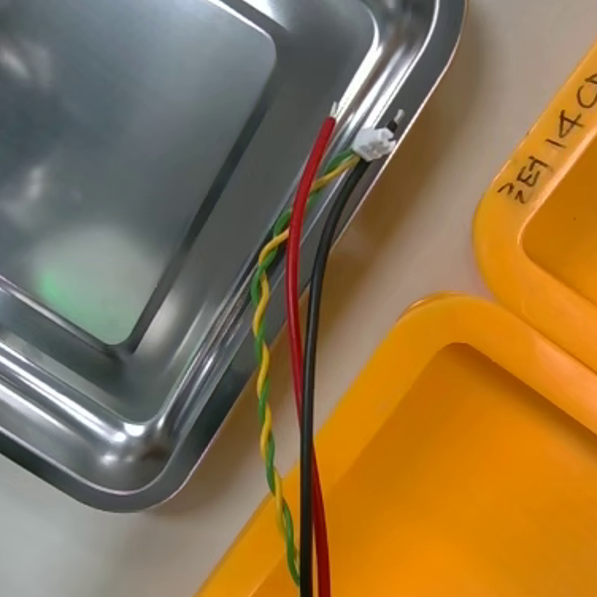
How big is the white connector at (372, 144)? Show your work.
Real size ≈ 1.4 cm
Edge pixels: (353, 146), (394, 143)
Apparent size = √((394 − 353)² + (146 − 143)²) = 41 px
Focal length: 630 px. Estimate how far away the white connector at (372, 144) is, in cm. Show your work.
Distance from the camera = focal length × real size ÷ apparent size = 630 × 1.4 ÷ 41 = 21.5 cm
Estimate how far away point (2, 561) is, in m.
0.319
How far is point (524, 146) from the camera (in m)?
0.177
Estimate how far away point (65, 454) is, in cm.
27.3
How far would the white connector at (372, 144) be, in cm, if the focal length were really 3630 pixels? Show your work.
Distance from the camera = focal length × real size ÷ apparent size = 3630 × 1.4 ÷ 41 = 124.0 cm
